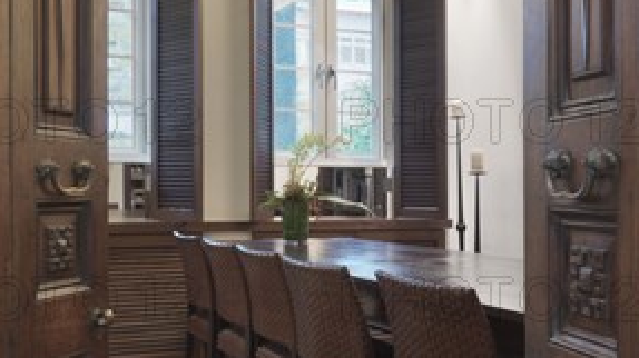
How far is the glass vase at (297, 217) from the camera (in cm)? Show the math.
Edge pixels: (296, 196), (294, 243)
Real span ≈ 25.3 cm
Span in the image = √((296 - 294)² + (243 - 196)²) = 47 px
Focal length ≈ 840 px
Distance from the camera = focal length × real span / span in the image = 840 × 25.3 / 47 = 452.2 cm
